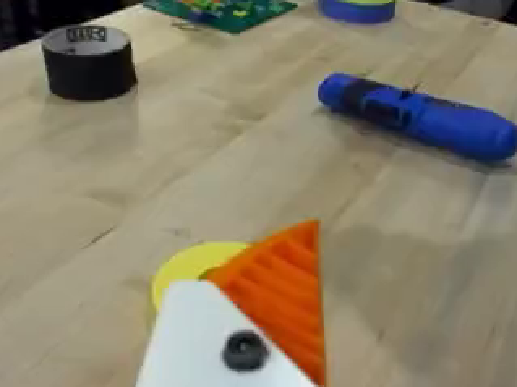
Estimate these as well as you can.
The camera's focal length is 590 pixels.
Does the black tape roll at <91, 62> fit in 20 centimetres of space side to side?
yes
How far away does the blue screwdriver sit from the point where this was shot? I need it in cm. A rough figure will do. Spell it out.
fifty-six centimetres
Of the two, the black tape roll at <91, 62> and the blue tape roll at <360, 13>, which is closest to the camera?
the black tape roll
